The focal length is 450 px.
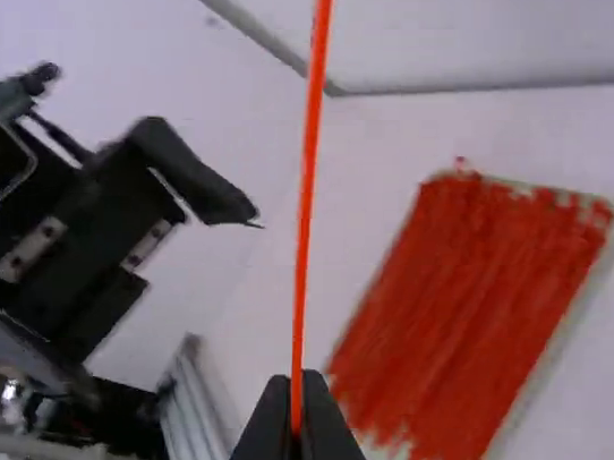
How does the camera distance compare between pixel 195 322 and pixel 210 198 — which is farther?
pixel 195 322

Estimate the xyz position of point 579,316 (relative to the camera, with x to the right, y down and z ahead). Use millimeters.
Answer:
(245, 78, 404)

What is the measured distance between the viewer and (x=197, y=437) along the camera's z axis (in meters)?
0.76

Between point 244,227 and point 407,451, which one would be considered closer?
point 407,451

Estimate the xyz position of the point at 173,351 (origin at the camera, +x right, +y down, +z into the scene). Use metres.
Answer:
(-0.297, 0.272, 0.978)

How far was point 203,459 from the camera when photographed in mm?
716

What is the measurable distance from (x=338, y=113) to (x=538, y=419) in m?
0.70

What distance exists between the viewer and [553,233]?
1.461 feet

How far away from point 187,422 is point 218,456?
146 millimetres

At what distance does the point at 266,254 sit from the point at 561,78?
23.44 inches

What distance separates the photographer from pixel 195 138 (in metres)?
0.90

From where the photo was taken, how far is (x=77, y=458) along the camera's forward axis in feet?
3.80

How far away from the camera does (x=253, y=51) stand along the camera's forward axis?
90.8 cm

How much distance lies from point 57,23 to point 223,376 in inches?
27.62

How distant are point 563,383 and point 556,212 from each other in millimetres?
167

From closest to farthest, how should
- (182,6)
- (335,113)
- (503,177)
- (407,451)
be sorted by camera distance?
(407,451), (503,177), (182,6), (335,113)

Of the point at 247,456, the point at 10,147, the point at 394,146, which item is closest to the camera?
the point at 247,456

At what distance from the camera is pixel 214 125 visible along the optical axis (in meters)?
0.91

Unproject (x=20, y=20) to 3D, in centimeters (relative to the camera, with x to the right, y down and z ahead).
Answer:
(-47.8, -35.0, 72.4)

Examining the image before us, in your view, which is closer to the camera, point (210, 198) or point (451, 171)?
point (210, 198)

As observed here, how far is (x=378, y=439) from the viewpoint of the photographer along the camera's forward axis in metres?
0.51

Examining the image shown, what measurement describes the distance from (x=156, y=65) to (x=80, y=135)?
0.19m

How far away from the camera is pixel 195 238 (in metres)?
0.94
